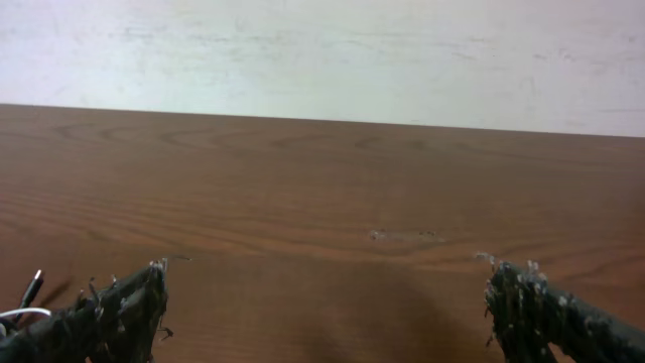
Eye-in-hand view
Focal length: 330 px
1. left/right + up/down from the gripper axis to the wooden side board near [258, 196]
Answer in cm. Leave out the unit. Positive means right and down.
-7.9, 11.9
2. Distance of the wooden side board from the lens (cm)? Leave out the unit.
41.4
